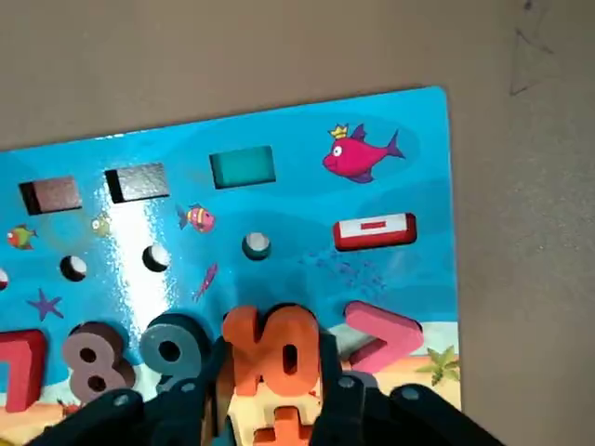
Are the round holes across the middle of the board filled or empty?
Empty
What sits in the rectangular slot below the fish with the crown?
A red block with a white top and a red minus-like mark is in the slot.
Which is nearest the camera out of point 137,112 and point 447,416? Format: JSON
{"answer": "point 447,416"}
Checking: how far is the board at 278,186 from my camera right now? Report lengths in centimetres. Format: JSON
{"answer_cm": 14.9}
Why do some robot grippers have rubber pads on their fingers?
Rubber pads add friction, so objects are less likely to slip.
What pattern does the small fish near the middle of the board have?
The small fish has stripes on its body.
